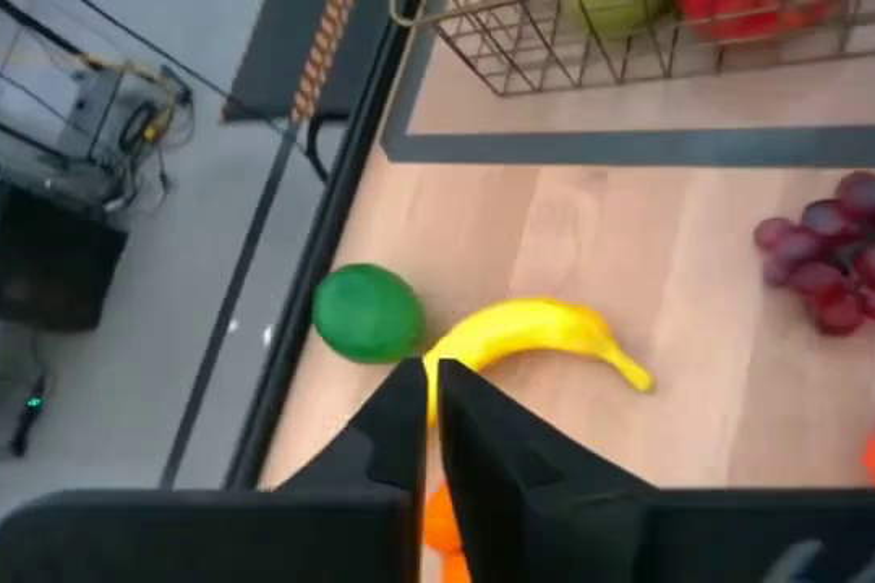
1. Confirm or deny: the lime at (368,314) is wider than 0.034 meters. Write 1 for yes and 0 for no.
1
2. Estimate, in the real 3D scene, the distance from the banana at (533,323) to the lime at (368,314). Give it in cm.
Approximately 10.2 centimeters.
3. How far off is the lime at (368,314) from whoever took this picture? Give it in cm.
Looks like 33.8 centimeters.
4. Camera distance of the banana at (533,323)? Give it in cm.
I'd say 30.6 centimeters.
